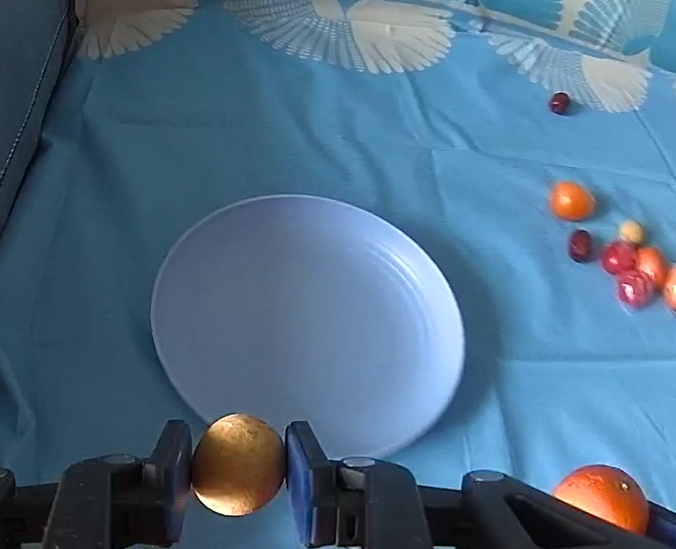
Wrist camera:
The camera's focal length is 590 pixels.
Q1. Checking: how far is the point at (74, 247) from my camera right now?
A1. The point at (74, 247) sits 37.9 centimeters from the camera.

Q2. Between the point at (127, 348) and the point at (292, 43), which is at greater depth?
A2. In this photo, of the point at (127, 348) and the point at (292, 43), the more distant one is the point at (292, 43).

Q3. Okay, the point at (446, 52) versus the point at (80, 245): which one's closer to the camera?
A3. Of the point at (446, 52) and the point at (80, 245), nearest the camera position is the point at (80, 245).

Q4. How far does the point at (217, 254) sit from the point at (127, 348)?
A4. The 3D distance between the point at (127, 348) and the point at (217, 254) comes to 8.8 centimeters.

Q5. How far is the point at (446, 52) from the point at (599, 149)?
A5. The point at (599, 149) lies at a distance from the point at (446, 52) of about 20.1 centimeters.

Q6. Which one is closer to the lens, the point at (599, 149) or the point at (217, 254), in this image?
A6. When the point at (599, 149) and the point at (217, 254) are compared by distance to the camera, the closer is the point at (217, 254).

